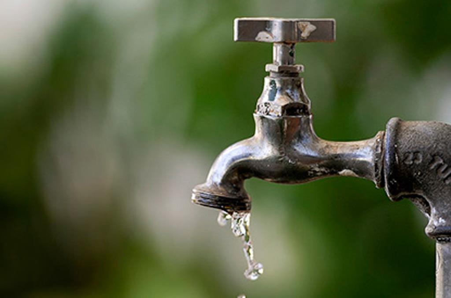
Is it more than 0.8 meters from the camera to the hexagonal nut @ <284, 68>? Answer yes or no.
no
does the faucet spout sit further than 0.22 meters away from the lens
Answer yes or no.
yes
For this image, determine the depth of the spot at <325, 155>. Reply in plain English.
It's about 0.519 meters away.
Distance from the spot at <325, 155> to the faucet spout @ <285, 161>? Reply in plain English.
Close to 0.018 meters.
The spot at <304, 153> is how far from the camera? Reply in plain English.
Depth: 0.520 meters.
